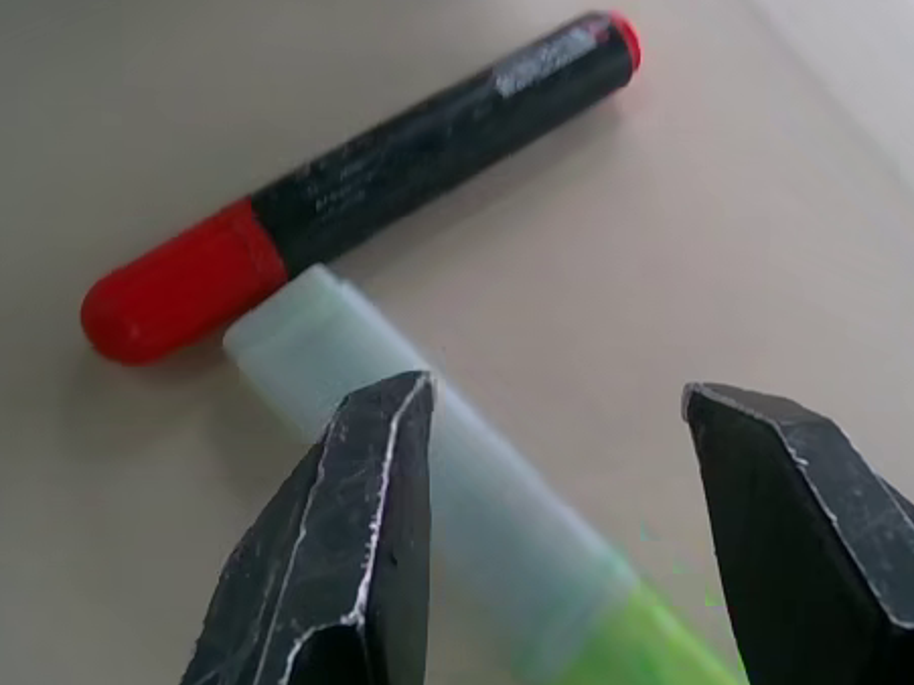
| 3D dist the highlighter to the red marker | 6.8 cm |
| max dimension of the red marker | 11.4 cm |
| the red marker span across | 1.6 cm |
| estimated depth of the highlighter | 11.6 cm |
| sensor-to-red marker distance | 14.0 cm |
